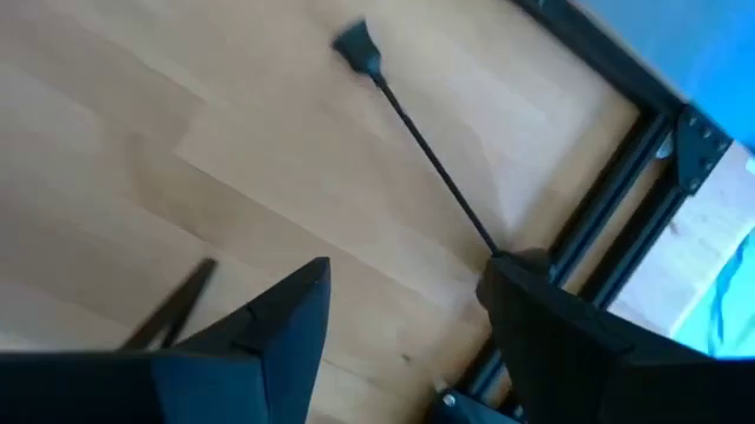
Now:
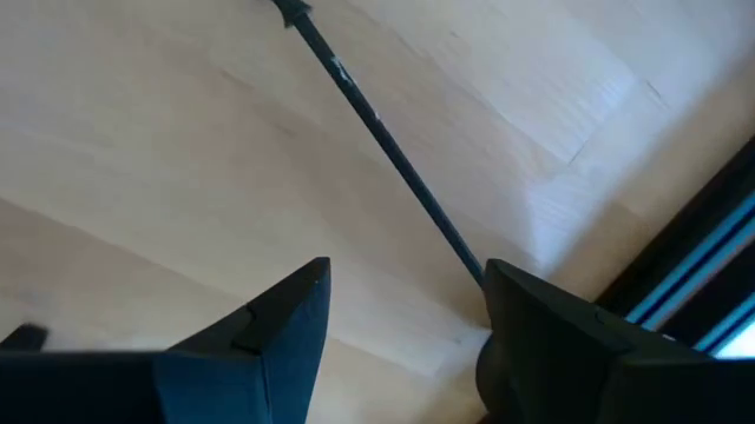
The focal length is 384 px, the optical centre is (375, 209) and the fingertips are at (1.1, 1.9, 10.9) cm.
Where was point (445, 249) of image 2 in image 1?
[454, 213]
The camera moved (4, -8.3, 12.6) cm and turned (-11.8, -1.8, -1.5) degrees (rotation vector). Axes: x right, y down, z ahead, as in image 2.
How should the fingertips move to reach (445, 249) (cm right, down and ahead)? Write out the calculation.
Same point in image 1: (454, 213)
Lens distortion: small
Corrected for the turn = (454, 213) rotated by (11.8, 1.8, 1.5) degrees = (469, 135)
Disparity in y = 135 − 249 = -114 px
Pixels from centre = 135 − 209 = -74 px
Depth = (focal length × move down − pixels from centre × move ahead) / disparity = (384 × (-8.3) − (-74) × 12.6) / (-114) = (-3187.2 − (-932.4)) / (-114) = -2254.8 / (-114) = 19.8 cm
Right of the camera = (x − centre x) × depth / focal length = (445 − 375) × 19.8 / 384 = 3.6 cm
Down from the camera = (y − centre y) × depth / focal length = (249 − 209) × 19.8 / 384 = 2.1 cm
Offset = (right, down, depth) − fingertips = (3.6, 2.1, 19.8) − (1.1, 1.9, 10.9) = (2.5, 0.2, 8.9) cm
Would the fingertips close on that exact spot? no
